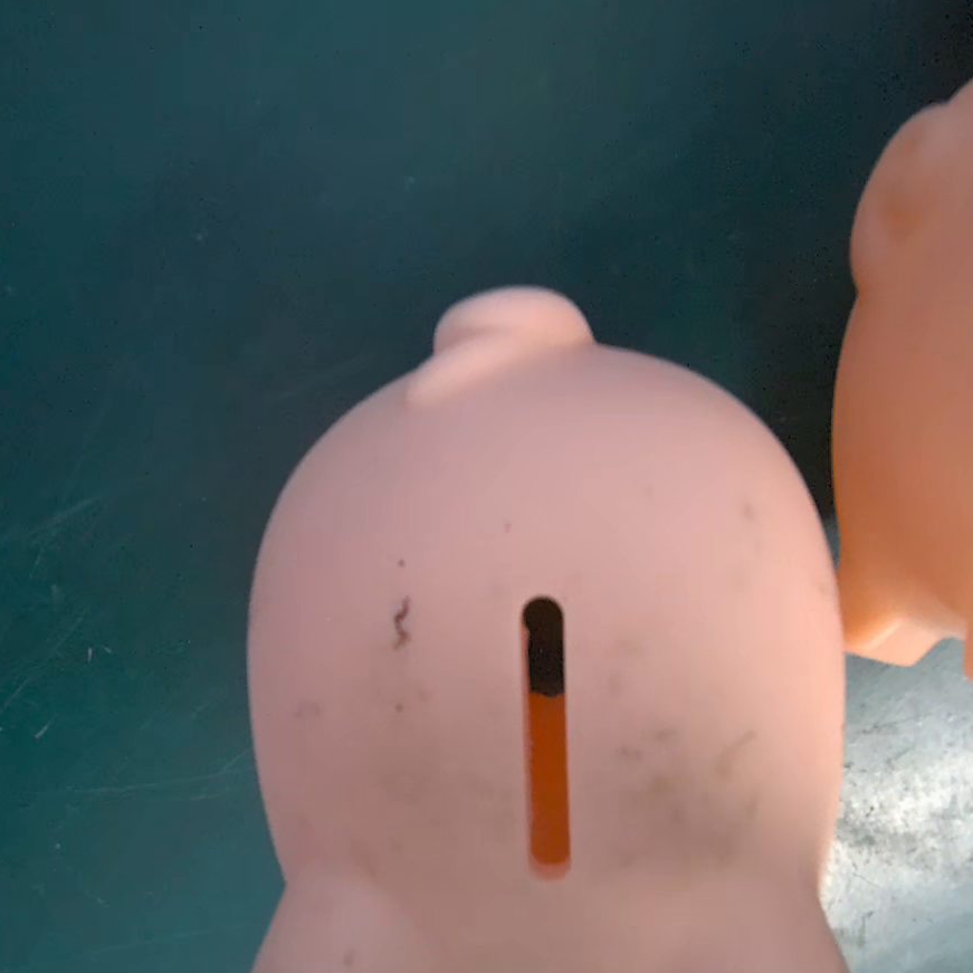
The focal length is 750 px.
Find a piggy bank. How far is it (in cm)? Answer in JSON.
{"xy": [551, 647], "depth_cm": 10.2}
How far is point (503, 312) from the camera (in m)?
0.107
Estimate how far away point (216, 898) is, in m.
0.210
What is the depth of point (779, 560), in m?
0.100
